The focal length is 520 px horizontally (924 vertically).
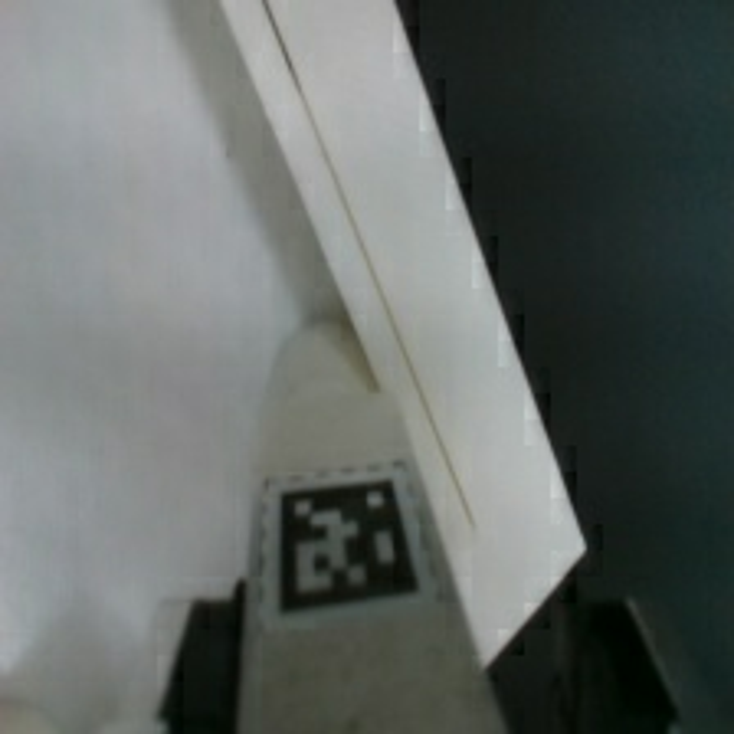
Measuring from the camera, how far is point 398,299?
0.364 ft

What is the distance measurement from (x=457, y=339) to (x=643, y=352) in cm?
6.9

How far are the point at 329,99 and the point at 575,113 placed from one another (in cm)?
7.0

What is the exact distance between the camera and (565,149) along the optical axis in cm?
13.7

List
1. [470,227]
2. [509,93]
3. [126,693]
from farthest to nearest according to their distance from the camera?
[126,693]
[509,93]
[470,227]

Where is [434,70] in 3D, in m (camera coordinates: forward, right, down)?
(0.131, 0.016, -0.041)

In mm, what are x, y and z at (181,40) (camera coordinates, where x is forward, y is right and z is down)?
(124, -45, -43)

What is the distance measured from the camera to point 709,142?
0.139m

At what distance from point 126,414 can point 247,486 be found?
3.4cm

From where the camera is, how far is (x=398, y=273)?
0.110 metres

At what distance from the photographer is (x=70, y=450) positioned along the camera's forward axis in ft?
0.464

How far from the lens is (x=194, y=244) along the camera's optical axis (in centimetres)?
13.3

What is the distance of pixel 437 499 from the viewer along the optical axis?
0.395 ft

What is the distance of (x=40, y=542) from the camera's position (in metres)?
0.146

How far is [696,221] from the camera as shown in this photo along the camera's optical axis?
0.143 metres

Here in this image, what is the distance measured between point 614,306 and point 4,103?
6.30 inches

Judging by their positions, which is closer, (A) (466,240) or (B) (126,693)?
(A) (466,240)

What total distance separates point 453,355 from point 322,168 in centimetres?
3.6

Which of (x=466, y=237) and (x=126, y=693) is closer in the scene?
(x=466, y=237)

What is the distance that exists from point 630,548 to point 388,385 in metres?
0.093

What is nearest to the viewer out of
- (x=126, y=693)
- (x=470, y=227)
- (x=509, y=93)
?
(x=470, y=227)

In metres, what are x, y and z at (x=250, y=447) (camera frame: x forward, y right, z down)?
(0.144, -0.034, 0.013)

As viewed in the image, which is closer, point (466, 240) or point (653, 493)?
point (466, 240)
